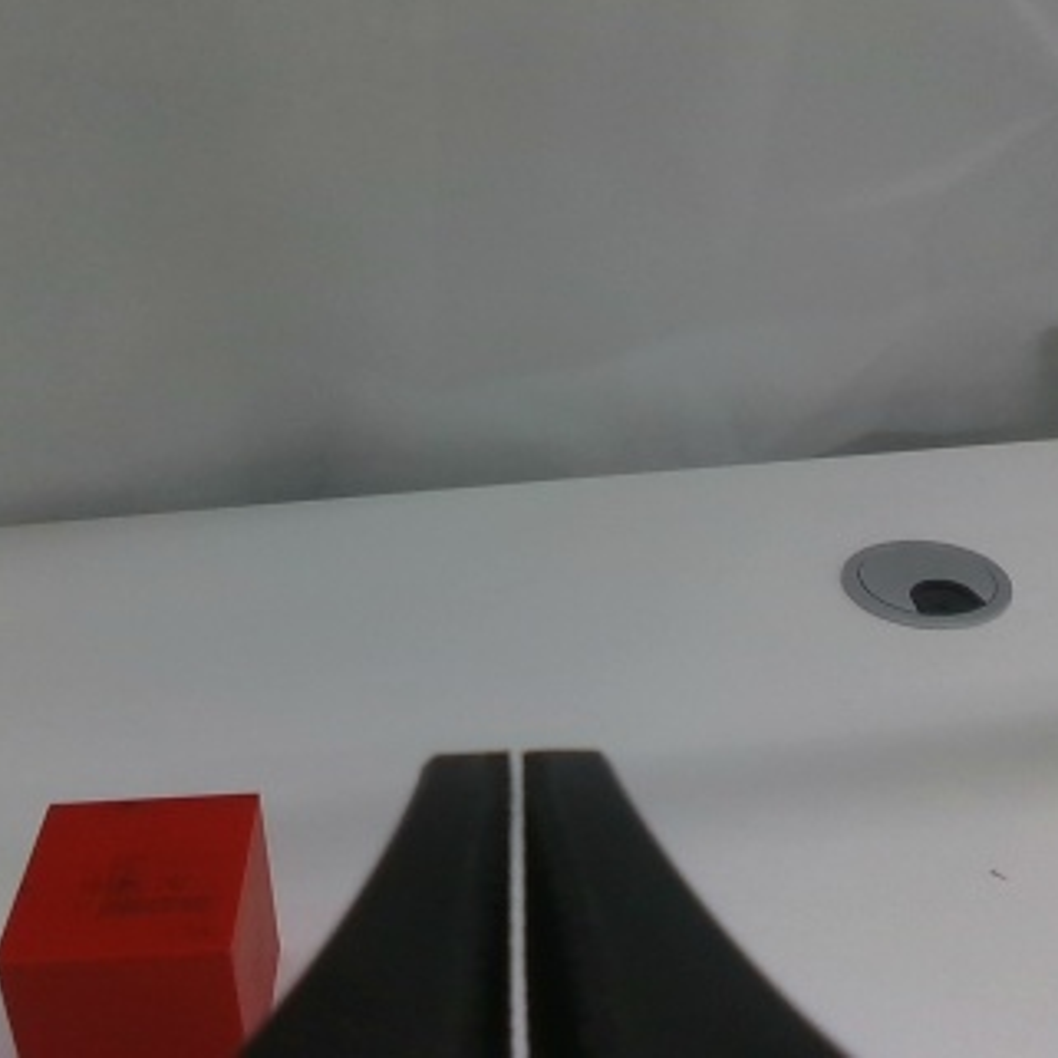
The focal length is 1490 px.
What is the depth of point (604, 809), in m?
0.104
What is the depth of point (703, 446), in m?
0.654
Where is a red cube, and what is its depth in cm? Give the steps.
Position in the image: (140, 924)
Edge pixels: (4, 926), (275, 926)
Apparent size = 275 - 4 = 271 px
Real size ~ 6.2 cm
Distance = focal length * real size / apparent size = 1490 * 6.2 / 271 = 34.1 cm
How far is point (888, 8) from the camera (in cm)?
57.8
